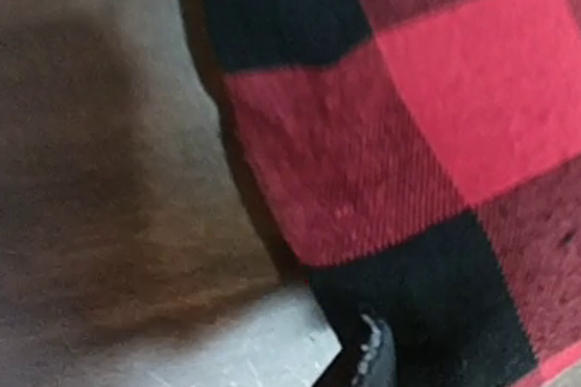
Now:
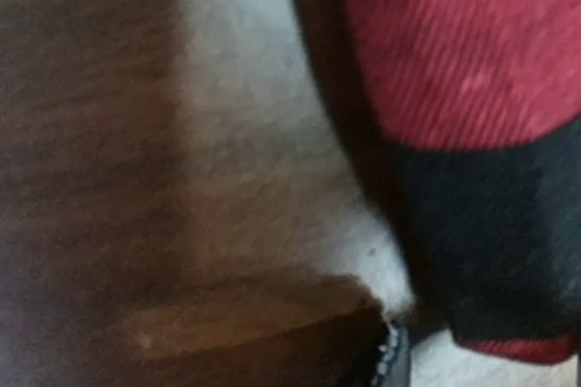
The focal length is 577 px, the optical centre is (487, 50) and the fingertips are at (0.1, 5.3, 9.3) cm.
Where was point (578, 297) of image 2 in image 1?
[472, 375]
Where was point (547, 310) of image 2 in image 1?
out of view
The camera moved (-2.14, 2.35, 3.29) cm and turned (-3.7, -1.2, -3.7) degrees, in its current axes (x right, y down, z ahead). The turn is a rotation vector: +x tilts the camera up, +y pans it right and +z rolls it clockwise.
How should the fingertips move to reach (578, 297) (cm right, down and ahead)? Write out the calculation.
Match in image 1: (472, 375)
Lens distortion: too large to triangulate
Depth ~ 8.2 cm
Right of the camera ~ 1.4 cm
Down from the camera ~ 3.8 cm
From the fingertips = (right, down, depth) - fingertips = (1.4, 3.8, 8.2) - (0.1, 5.3, 9.3) = (1.3, -1.5, -1.1) cm
Would closing now pinch that exact spot? no
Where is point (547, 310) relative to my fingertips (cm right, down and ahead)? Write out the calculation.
Match in image 1: out of view, so can't triangulate
Depth ~ 8.2 cm
Right of the camera ~ 0.9 cm
Down from the camera ~ 4.0 cm
From the fingertips = (right, down, depth) - fingertips = (0.9, 4.0, 8.2) - (0.1, 5.3, 9.3) = (0.8, -1.3, -1.1) cm
Would closing now pinch that exact spot? maybe
